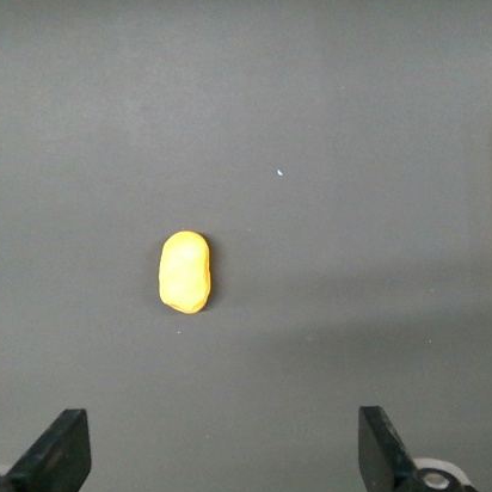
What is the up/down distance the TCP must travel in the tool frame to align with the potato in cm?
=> up 2.5 cm
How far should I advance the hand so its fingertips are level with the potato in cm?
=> 33.6 cm
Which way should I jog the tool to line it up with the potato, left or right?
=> left
